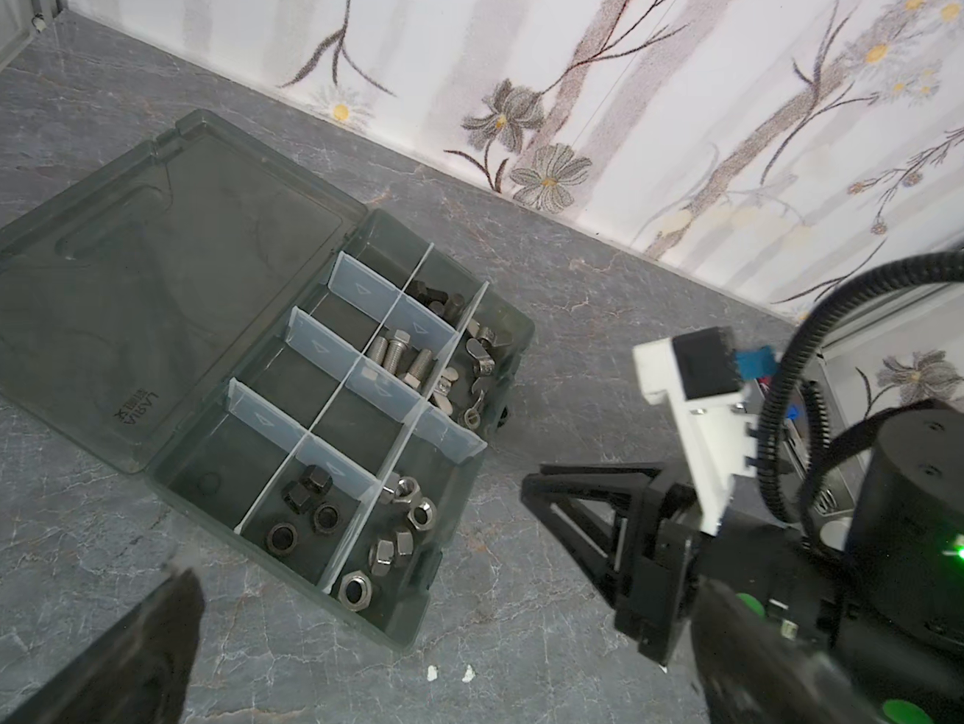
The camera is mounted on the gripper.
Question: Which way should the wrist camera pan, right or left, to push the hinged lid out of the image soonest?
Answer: right

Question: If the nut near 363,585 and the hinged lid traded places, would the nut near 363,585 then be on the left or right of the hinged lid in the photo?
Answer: left

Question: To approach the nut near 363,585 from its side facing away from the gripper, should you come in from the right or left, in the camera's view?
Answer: left

